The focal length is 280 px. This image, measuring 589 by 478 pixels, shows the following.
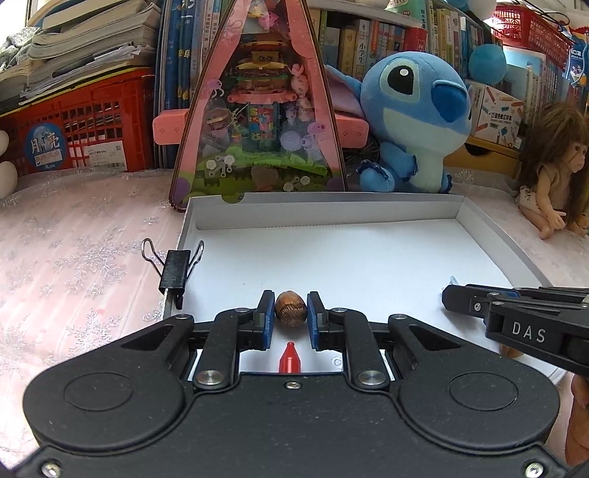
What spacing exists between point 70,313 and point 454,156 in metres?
0.510

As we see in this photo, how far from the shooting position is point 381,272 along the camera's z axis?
215 mm

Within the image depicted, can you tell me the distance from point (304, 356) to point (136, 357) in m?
0.110

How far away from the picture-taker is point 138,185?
290mm

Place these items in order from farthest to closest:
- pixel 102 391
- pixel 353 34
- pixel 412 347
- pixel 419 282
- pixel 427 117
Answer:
pixel 353 34 → pixel 427 117 → pixel 419 282 → pixel 412 347 → pixel 102 391

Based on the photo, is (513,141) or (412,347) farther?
(513,141)

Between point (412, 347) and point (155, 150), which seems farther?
point (155, 150)

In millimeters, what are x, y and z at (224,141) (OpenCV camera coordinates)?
(-65, -86, 247)

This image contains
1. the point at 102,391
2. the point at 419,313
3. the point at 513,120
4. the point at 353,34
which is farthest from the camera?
the point at 513,120

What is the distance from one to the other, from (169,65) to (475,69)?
469 millimetres

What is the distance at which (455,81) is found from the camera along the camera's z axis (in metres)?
0.219

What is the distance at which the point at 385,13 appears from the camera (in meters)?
0.273

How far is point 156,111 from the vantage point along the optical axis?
0.301m

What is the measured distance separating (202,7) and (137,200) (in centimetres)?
24.4

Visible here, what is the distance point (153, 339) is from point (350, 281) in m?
0.155

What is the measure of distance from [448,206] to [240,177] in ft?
0.768

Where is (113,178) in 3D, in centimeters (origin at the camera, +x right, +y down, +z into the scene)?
(-23.2, -6.9, 29.7)

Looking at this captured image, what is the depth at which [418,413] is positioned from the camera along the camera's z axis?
0.144 feet

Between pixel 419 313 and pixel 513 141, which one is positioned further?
pixel 513 141

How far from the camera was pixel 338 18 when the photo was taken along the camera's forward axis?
29.3 cm

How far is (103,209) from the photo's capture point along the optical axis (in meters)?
0.245

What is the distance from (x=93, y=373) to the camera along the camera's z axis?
0.050 metres

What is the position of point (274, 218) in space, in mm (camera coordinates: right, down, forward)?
(-16, -12, 245)
